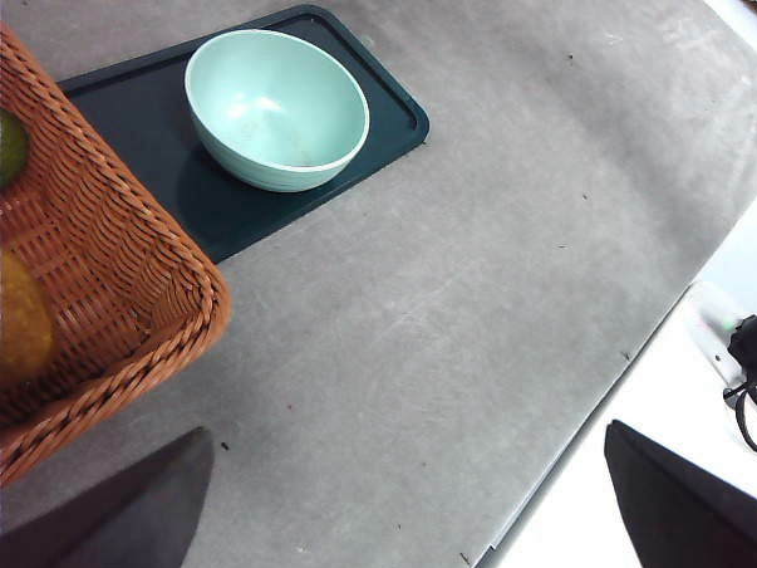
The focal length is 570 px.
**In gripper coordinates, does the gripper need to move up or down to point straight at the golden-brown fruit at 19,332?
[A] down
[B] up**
A

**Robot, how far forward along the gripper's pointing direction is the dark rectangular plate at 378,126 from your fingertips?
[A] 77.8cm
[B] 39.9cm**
B

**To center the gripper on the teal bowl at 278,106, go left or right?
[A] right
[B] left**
B

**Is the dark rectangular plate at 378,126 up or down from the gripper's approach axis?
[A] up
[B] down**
A

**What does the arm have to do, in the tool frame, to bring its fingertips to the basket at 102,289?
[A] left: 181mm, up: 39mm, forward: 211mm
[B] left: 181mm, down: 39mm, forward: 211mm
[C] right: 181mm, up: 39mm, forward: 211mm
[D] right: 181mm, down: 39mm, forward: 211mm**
B

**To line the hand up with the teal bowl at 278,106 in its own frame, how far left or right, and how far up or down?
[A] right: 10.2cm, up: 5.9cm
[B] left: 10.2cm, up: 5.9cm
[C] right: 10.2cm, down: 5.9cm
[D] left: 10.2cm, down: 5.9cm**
B

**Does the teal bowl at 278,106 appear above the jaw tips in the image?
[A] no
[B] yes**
B

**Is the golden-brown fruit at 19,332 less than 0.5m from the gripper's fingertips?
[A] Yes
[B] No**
A

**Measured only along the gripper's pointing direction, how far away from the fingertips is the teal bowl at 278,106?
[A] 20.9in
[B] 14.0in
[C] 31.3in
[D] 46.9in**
B

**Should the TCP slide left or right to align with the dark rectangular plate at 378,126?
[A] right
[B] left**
B

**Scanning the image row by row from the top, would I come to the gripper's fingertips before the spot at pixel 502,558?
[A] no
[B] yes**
B

